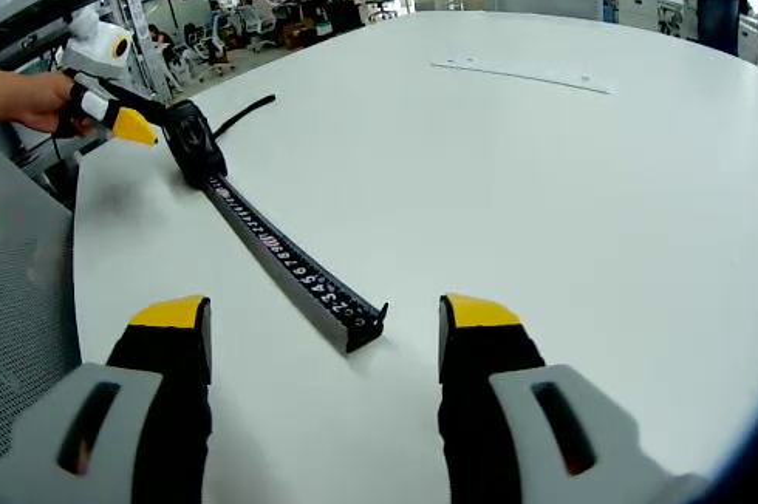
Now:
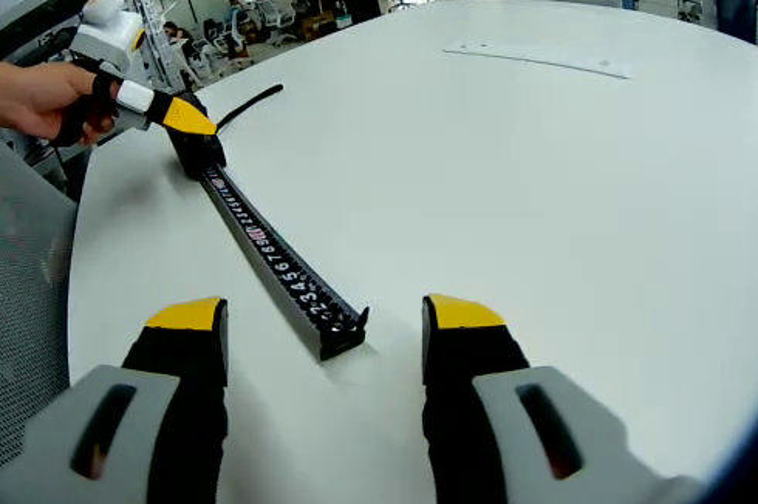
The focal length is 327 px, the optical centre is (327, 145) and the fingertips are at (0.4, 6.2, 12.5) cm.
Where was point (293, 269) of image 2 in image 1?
[310, 273]
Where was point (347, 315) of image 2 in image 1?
[367, 311]
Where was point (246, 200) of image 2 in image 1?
[254, 209]
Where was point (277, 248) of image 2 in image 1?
[292, 253]
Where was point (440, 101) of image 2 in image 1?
[431, 114]
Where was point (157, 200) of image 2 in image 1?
[157, 208]
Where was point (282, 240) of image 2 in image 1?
[295, 246]
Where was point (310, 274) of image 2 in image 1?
[327, 276]
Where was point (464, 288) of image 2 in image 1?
[475, 288]
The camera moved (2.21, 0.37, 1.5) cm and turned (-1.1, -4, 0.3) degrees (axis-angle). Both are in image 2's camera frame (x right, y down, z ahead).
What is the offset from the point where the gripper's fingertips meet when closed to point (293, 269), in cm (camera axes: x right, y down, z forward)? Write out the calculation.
In image 1: (310, 273)
Lens distortion: small
Corrected for the turn = (310, 273) rotated by (1.1, 4, -0.3) degrees = (334, 266)
Parallax in x = 334 - 293 = 41 px
Pixels from centre = 334 - 327 = 7 px
Depth = (focal length * move right - pixels from centre * move ahead) / parallax = (327 * 2.21 - 7 * 1.5) / 41 = (722.67 - 10.5) / 41 = 712.17 / 41 = 17.4 cm
Right of the camera ~ -1.9 cm
Down from the camera ~ 7.0 cm
From the fingertips = (right, down, depth) - fingertips = (-1.9, 7.0, 17.4) - (0.4, 6.2, 12.5) = (-2.3, 0.8, 4.9) cm
Would closing now pinch that exact spot? no
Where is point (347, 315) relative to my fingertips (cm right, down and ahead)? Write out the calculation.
In image 1: (367, 311)
Lens distortion: significant, but it mostly cancels in the depth
Corrected for the turn = (367, 311) rotated by (1.1, 4, -0.3) degrees = (391, 305)
Parallax in x = 391 - 347 = 44 px
Pixels from centre = 391 - 327 = 64 px
Depth = (focal length * move right - pixels from centre * move ahead) / parallax = (327 * 2.21 - 64 * 1.5) / 44 = (722.67 - 96) / 44 = 626.67 / 44 = 14.2 cm
Right of the camera ~ 1.0 cm
Down from the camera ~ 8.1 cm
From the fingertips = (right, down, depth) - fingertips = (1.0, 8.1, 14.2) - (0.4, 6.2, 12.5) = (0.6, 1.9, 1.7) cm
Would closing now pinch that exact spot? no
